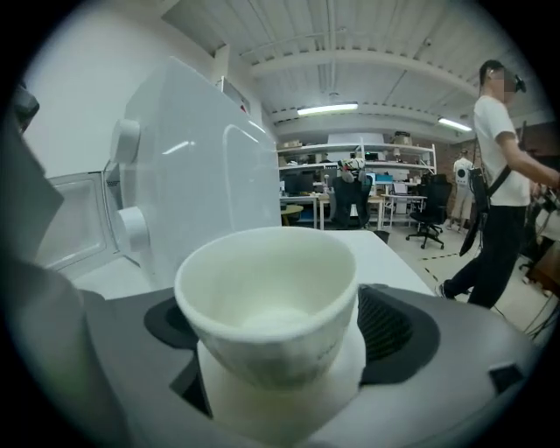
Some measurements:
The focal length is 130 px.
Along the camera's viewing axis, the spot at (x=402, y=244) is 178cm out.
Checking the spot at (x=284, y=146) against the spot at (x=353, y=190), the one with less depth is the spot at (x=353, y=190).
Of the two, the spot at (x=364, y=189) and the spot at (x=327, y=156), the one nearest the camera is the spot at (x=364, y=189).
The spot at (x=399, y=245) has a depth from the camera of 177cm.
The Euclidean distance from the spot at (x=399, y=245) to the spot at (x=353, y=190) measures 139cm.
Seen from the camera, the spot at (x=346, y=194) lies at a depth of 155cm.
